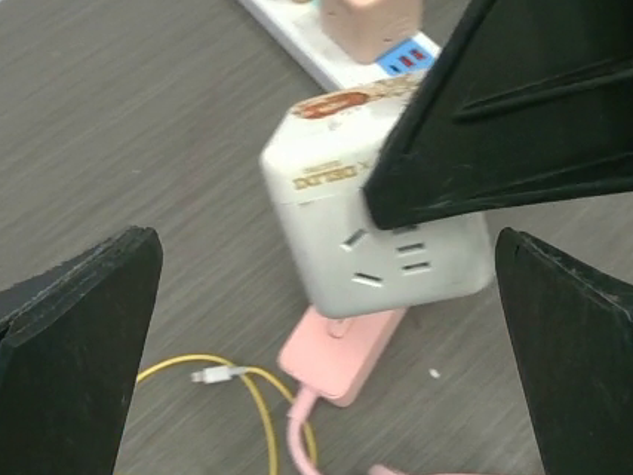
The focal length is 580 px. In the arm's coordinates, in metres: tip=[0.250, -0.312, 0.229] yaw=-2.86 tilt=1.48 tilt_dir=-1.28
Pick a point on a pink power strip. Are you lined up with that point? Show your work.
Pink power strip: pixel (331, 356)
Going straight down, the gripper lands at: (334, 273)
Gap right in the image ~ -0.017 m
Gap up in the image ~ 0.026 m (as if seen from straight overhead; perspective puts the point's pixel below the landing spot)
Image right, in the arm's axes = (cos(yaw), sin(yaw)) = (cos(-2.86), sin(-2.86)) = (-0.961, -0.278)
Image up, in the arm's axes = (-sin(yaw), cos(yaw)) = (0.278, -0.961)
Move = gap right * image right + gap up * image up = -0.017 * (-0.961, -0.278) + 0.026 * (0.278, -0.961) = (0.024, -0.020) m
New position = tip + move = (0.250, -0.312) + (0.024, -0.020) = (0.274, -0.332) m
Distance to move = sqrt(0.024**2 + (-0.020)**2) = 0.031 m
Lined up (within 0.02 m)? 0.031 >= 0.02, so no
